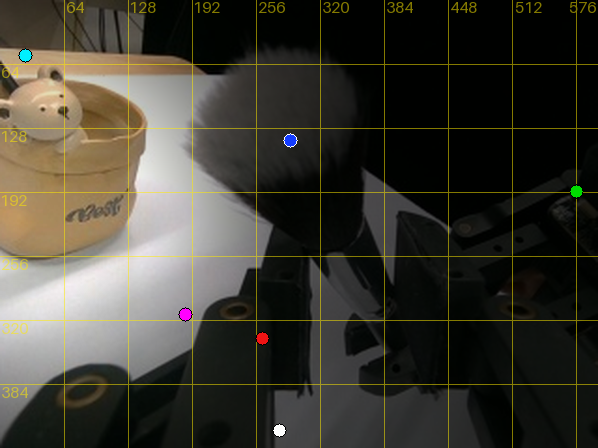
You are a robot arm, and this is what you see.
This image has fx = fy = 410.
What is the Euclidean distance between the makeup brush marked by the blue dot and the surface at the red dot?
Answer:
0.032 m
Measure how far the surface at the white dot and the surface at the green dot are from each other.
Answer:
0.179 m
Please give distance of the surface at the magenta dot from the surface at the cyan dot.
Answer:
0.384 m
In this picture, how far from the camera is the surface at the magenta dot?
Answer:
0.242 m
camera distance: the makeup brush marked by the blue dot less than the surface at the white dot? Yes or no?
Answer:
yes
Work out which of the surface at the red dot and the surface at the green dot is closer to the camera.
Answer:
the surface at the red dot
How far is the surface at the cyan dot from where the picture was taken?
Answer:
0.443 m
